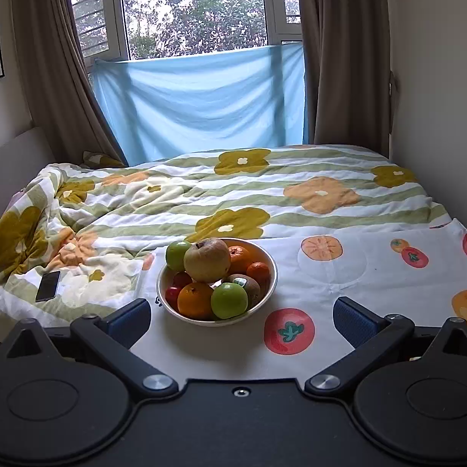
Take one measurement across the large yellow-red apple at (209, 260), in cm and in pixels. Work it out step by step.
Real size ≈ 7.0 cm
Edges: (184, 266), (230, 256)
Size in pixels = √((230 − 184)² + (266 − 256)²) = 47 px
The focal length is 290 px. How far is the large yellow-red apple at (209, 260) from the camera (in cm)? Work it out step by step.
Depth = focal length × real size ÷ size in pixels = 290 × 7.0 ÷ 47 = 43.2 cm
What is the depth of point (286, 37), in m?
1.37
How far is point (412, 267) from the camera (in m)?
0.47
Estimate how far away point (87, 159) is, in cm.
161.1
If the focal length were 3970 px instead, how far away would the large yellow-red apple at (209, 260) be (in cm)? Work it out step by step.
Depth = focal length × real size ÷ size in pixels = 3970 × 7.0 ÷ 47 = 591.3 cm
